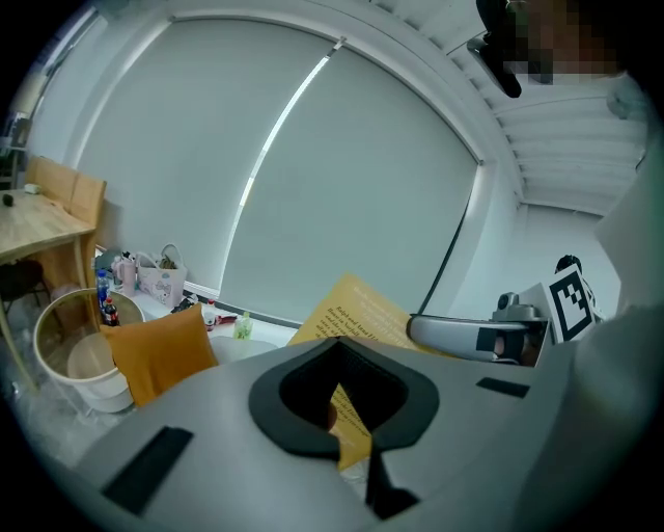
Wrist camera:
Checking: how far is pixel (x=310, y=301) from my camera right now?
Looks like 41.8 in.
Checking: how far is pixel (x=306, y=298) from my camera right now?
Looks like 41.2 in.
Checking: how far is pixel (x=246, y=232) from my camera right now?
Looks like 32.4 in.
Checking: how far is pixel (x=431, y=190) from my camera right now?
Looks like 44.8 in.
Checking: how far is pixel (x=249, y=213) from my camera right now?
Looks like 31.6 in.
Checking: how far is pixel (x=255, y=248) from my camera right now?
Looks like 34.0 in.
